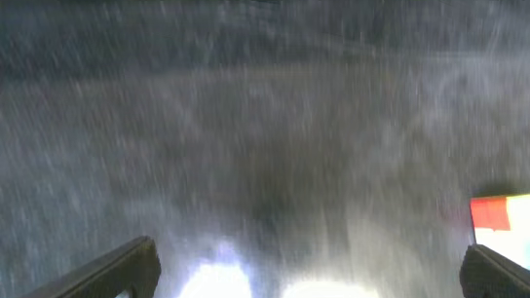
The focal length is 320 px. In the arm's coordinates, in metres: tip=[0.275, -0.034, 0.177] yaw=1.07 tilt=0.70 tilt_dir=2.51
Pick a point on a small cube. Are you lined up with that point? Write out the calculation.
Small cube: pixel (524, 232)
Spot straight below the gripper: (287, 223)
Gap right in the image ≈ 0.188 m
Gap up in the image ≈ -0.001 m
Image right, in the arm's axes = (cos(yaw), sin(yaw)) = (cos(1.07), sin(1.07)) = (0.480, 0.877)
Image up, in the arm's axes = (-sin(yaw), cos(yaw)) = (-0.877, 0.480)
Move = gap right × image right + gap up × image up = 0.188 × (0.480, 0.877) + (-0.001) × (-0.877, 0.480) = (0.091, 0.164) m
Target = tip + move = (0.275, -0.034) + (0.091, 0.164) = (0.366, 0.130) m
Distance to move = √(0.091² + 0.164²) = 0.188 m
Lined up (within 0.02 m)? 0.188 ≥ 0.02, so no
